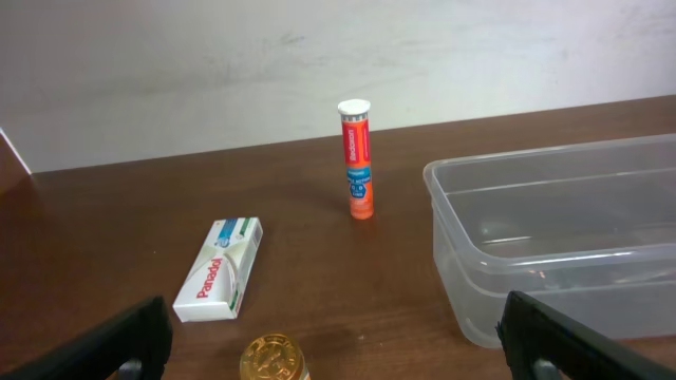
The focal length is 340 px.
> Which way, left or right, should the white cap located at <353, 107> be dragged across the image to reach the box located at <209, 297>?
left
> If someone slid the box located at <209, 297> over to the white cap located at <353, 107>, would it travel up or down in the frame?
up
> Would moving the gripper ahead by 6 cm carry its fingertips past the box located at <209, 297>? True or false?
False.
